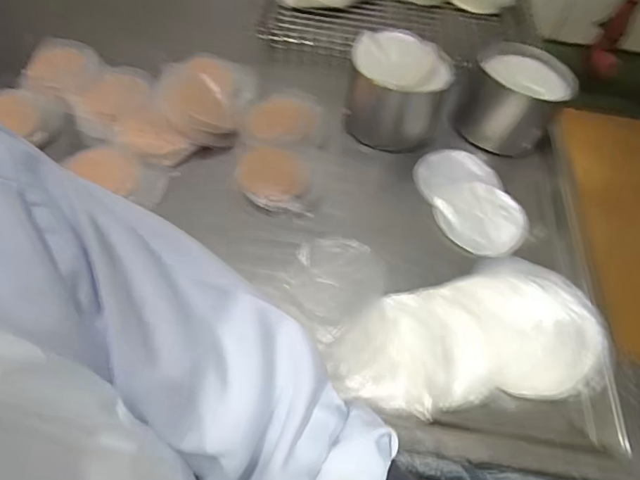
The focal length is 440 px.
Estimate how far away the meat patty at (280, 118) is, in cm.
64.5
